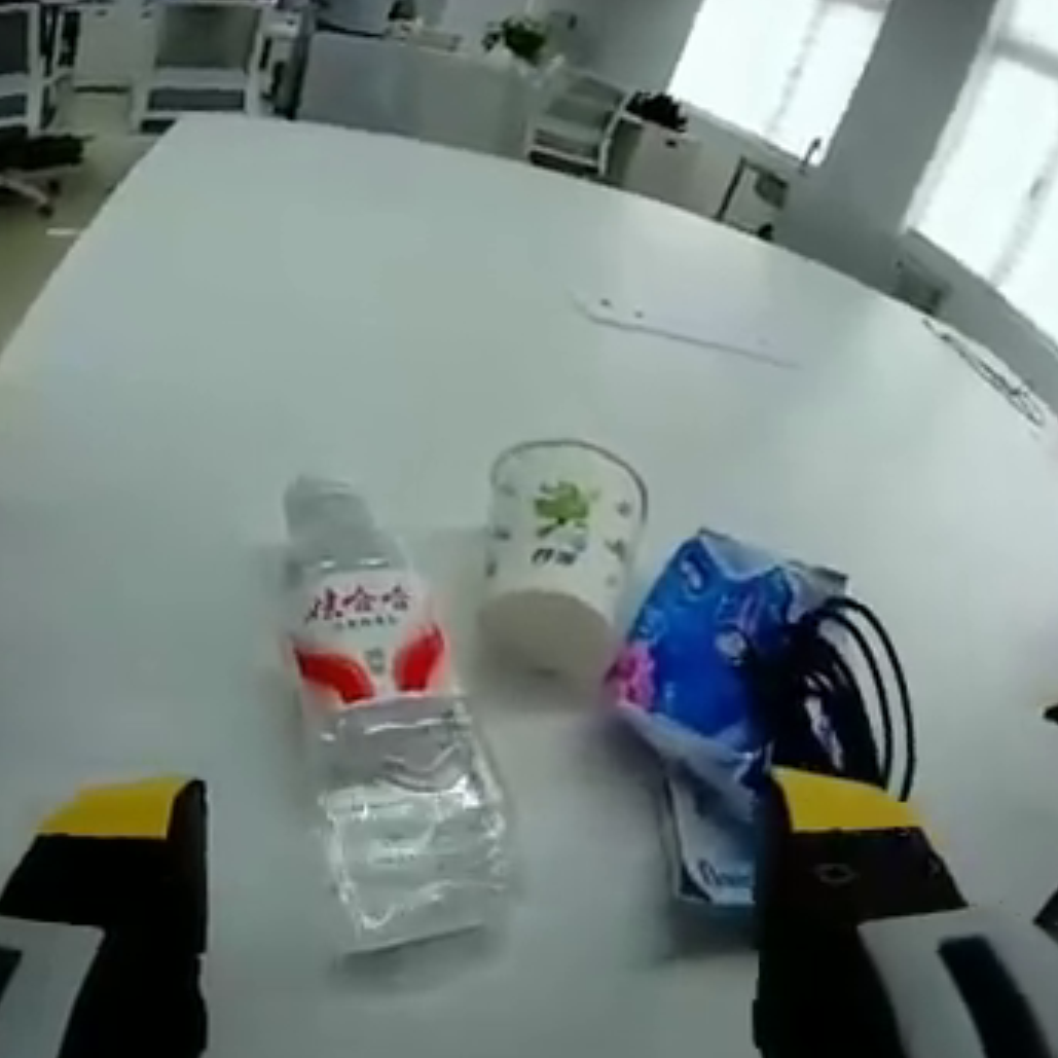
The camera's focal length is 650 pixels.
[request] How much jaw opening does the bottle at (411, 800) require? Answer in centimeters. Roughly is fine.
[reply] 4 centimetres.
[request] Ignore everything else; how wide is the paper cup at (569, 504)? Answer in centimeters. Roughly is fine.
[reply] 5 centimetres.
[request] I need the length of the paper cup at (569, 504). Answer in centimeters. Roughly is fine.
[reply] 9 centimetres.
